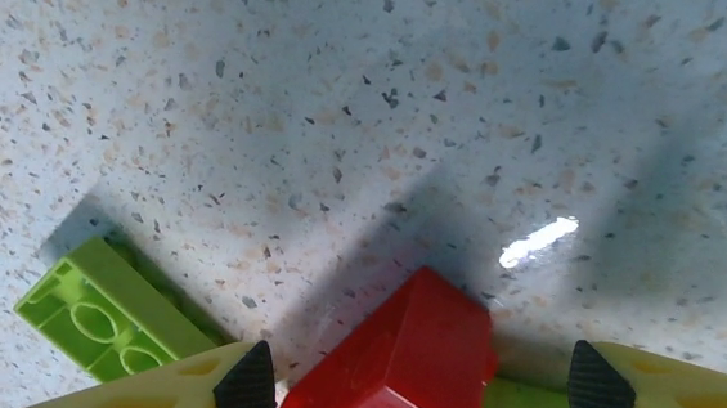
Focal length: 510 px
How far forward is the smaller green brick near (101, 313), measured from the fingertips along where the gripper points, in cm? 3 cm
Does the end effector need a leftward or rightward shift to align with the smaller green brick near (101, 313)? Left
